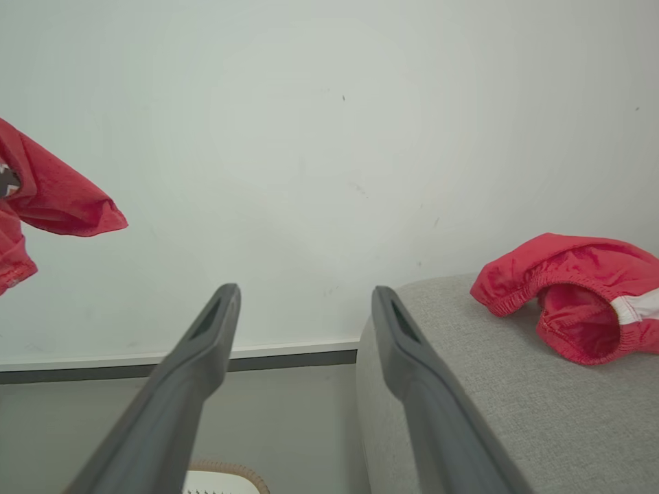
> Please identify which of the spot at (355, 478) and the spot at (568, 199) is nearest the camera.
The spot at (355, 478).
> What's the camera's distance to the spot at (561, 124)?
66.2 cm.
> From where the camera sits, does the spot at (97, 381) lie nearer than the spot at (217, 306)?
No.
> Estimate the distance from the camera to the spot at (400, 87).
62.4 cm.
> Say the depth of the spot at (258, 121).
62.8 cm.
